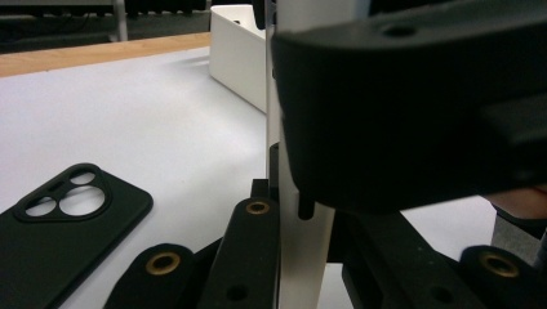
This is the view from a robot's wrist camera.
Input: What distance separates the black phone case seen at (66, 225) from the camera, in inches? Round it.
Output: 8
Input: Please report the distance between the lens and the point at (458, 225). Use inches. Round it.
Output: 12
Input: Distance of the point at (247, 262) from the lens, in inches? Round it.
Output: 2
